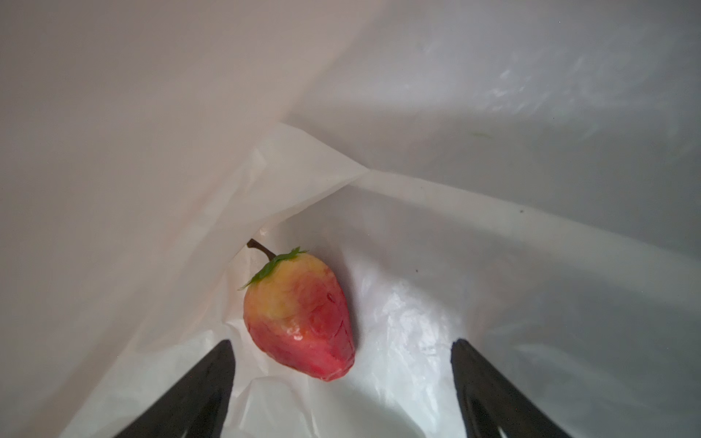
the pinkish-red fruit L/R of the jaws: left
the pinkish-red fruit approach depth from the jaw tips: 1.1 inches
